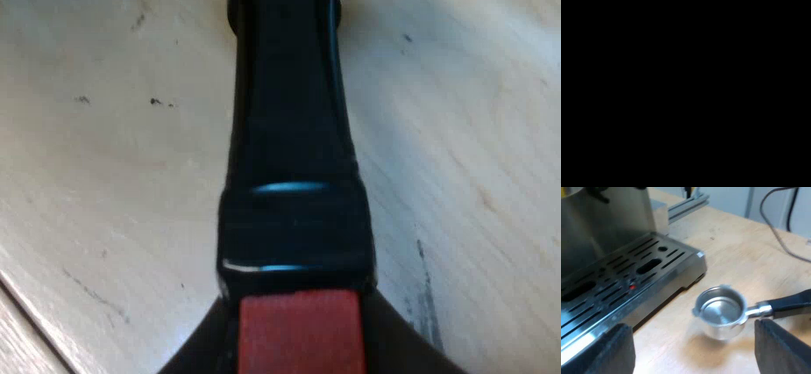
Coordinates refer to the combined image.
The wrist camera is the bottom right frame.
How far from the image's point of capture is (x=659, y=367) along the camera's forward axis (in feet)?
1.066

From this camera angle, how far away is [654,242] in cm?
46.4

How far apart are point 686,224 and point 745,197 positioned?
0.804 metres

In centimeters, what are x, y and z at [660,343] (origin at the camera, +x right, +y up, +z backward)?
(-4.3, -8.6, -35.3)

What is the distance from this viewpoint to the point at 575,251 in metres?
0.370

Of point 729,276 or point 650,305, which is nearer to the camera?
point 650,305

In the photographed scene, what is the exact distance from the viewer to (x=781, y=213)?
1350mm

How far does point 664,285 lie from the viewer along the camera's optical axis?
0.381 metres

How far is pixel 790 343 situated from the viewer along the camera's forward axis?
89 mm

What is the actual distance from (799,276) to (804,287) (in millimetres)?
33

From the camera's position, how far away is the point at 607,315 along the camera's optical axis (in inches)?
12.57

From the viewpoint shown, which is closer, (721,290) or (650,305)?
(721,290)

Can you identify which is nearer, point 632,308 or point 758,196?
point 632,308

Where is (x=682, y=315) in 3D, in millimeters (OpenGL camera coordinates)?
(-10, -49, -398)

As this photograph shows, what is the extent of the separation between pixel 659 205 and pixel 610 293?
0.273 meters

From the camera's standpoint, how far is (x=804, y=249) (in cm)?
57.0

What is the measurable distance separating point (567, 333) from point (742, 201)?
1238mm

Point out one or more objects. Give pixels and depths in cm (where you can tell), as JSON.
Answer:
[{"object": "aluminium rail", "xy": [688, 206], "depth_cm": 68.4}, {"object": "pale wooden table", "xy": [744, 253], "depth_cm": 55.0}, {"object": "grey cable", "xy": [782, 242]}, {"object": "steel espresso machine", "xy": [619, 276], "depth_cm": 38.1}]
